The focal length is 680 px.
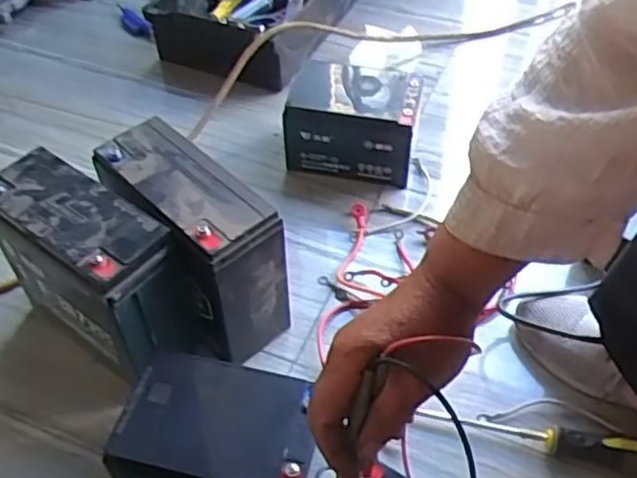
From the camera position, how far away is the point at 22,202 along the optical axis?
1.923 ft

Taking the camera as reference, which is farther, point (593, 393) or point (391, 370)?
point (593, 393)

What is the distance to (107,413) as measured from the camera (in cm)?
64.7

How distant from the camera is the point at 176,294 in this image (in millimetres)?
622

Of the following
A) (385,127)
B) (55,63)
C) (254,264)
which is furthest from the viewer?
(55,63)

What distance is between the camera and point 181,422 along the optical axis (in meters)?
0.53

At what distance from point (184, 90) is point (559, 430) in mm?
691

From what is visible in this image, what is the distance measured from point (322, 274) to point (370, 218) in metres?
0.10

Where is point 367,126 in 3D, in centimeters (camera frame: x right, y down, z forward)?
(5.8, -13.3, 79.9)

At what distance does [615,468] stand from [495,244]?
1.122ft

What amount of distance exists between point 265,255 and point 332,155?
274 mm

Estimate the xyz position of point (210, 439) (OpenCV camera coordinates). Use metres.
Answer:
(-0.081, 0.151, 0.514)

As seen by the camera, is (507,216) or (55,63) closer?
(507,216)

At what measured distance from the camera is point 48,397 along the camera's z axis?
2.156 feet

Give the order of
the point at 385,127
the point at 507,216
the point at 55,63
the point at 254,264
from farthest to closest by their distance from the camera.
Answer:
the point at 55,63 > the point at 385,127 > the point at 254,264 > the point at 507,216

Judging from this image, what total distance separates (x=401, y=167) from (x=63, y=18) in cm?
65.2

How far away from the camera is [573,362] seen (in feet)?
2.15

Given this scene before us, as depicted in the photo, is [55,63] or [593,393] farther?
[55,63]

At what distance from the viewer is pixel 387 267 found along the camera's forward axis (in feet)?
2.53

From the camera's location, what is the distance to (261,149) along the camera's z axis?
0.92 m

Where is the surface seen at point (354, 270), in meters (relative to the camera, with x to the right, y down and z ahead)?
(0.041, 0.035, 0.766)

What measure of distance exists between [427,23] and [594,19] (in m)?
0.85

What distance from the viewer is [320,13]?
101.2 centimetres
